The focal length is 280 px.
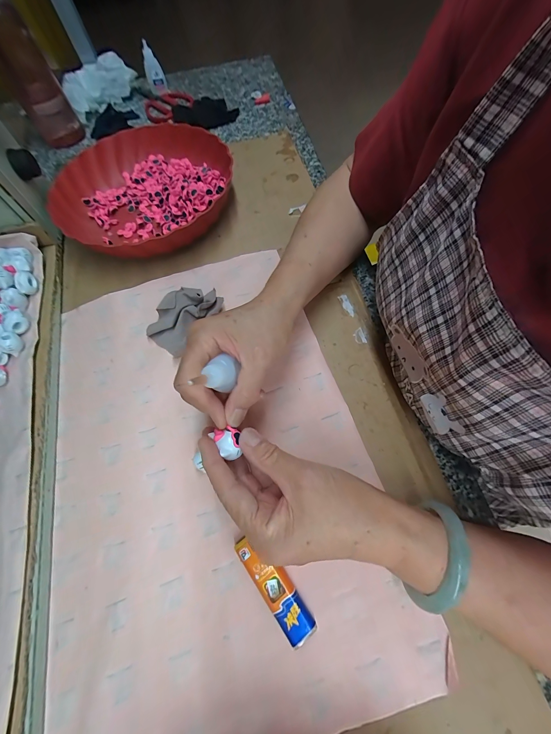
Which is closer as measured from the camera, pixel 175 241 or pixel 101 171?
pixel 175 241

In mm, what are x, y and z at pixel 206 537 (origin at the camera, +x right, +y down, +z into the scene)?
(-60, 148, 242)

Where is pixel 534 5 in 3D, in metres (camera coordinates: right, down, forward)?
(0.123, -0.171, 0.132)

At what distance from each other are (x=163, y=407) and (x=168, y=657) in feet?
0.653

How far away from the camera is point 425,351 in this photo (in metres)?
0.196

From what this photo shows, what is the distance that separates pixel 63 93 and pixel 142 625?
0.791 metres

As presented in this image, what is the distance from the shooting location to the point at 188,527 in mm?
246

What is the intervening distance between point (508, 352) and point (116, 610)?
328 mm

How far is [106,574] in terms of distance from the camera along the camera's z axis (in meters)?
0.235

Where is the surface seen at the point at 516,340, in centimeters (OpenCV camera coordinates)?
(11.5, -1.3, 13.3)

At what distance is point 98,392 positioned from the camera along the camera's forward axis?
0.305 metres

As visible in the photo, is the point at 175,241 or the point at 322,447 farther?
the point at 175,241

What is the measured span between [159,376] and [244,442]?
0.156 metres

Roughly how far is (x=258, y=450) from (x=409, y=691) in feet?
0.658

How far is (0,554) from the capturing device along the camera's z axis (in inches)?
8.84

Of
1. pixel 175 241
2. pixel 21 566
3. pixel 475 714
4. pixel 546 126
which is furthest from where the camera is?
pixel 175 241

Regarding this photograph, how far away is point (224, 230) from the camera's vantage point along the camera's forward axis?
388 millimetres

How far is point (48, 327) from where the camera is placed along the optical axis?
12.81 inches

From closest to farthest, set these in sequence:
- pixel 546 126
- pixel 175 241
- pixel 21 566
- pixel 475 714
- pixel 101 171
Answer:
pixel 546 126, pixel 475 714, pixel 21 566, pixel 175 241, pixel 101 171

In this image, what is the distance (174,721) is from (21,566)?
16.2 cm

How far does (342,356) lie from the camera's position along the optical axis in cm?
30.5

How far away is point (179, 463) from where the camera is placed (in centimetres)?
26.7

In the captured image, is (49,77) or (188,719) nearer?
(188,719)
